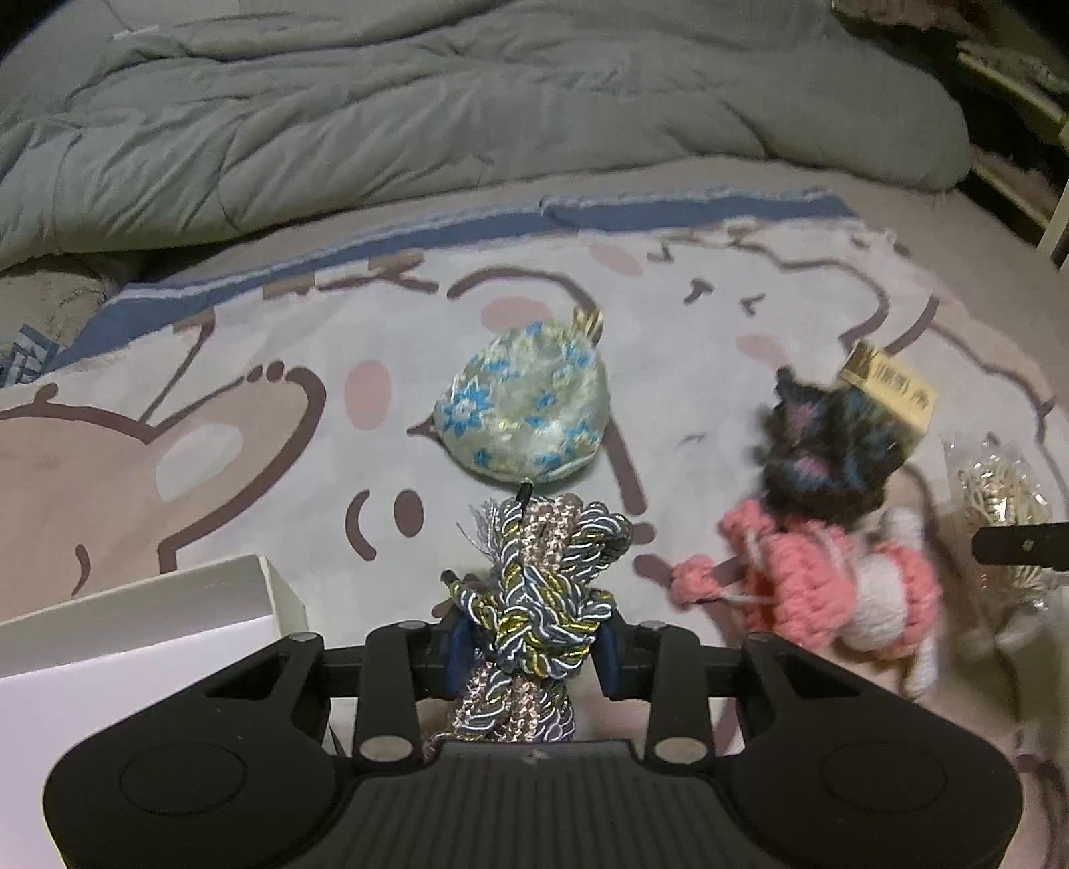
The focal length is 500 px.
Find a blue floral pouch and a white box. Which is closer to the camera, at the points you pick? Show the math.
Blue floral pouch: at (525, 412), depth ≈ 23.0 cm
White box: at (184, 641), depth ≈ 18.4 cm
Comparison: 18.4 < 23.0
Closer: white box
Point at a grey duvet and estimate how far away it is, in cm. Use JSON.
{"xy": [209, 131], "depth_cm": 31.2}
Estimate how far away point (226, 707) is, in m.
0.06
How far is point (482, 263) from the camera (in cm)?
32.1
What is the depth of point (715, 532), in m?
0.23
